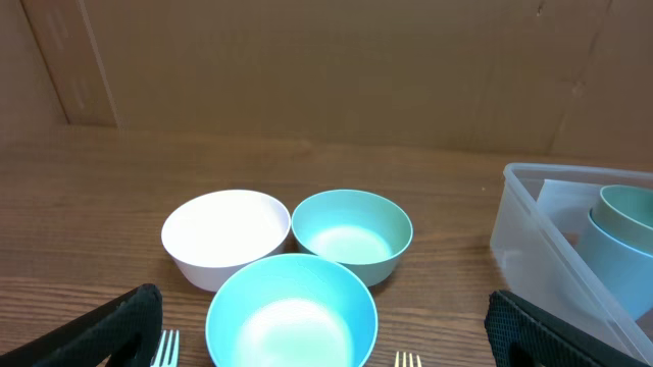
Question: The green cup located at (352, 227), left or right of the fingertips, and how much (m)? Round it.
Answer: Right by 0.03 m

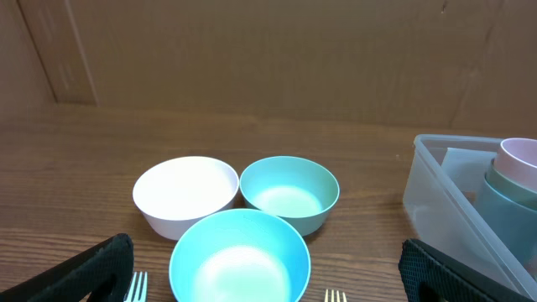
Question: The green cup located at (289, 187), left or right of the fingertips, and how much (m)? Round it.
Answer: Right by 0.03 m

